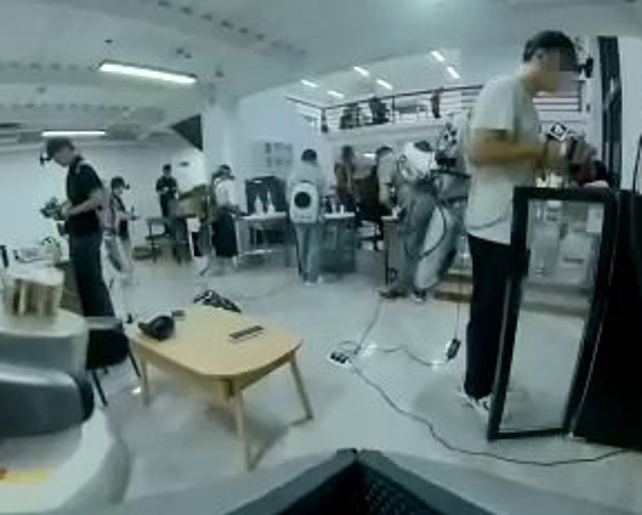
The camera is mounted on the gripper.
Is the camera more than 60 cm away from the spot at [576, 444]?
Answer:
yes
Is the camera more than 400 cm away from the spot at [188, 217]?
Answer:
yes
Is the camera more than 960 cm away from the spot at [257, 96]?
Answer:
no
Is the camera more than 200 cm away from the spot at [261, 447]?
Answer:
no
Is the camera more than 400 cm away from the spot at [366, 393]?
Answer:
no
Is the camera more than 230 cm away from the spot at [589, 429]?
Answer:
no
